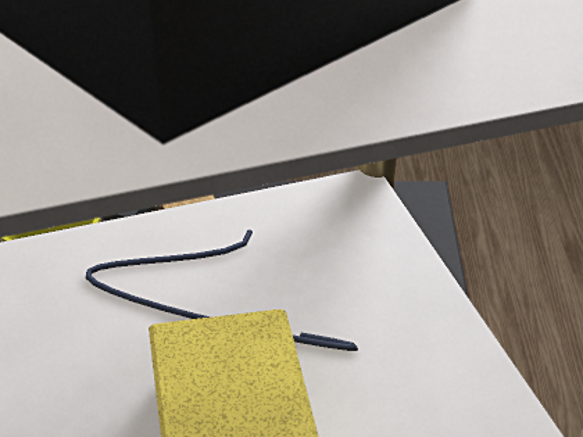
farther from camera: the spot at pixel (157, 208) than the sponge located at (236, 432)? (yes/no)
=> yes
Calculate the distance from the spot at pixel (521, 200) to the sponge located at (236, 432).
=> Around 196.6 cm, point to point.
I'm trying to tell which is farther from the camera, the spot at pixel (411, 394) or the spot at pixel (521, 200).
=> The spot at pixel (521, 200).
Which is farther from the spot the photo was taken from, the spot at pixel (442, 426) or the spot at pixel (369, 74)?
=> The spot at pixel (442, 426), it's more distant.
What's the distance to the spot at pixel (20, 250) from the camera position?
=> Estimated at 53.7 cm.
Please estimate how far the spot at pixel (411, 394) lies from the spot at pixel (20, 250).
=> Roughly 21.9 cm.
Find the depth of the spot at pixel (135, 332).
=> 49.1 cm or so.
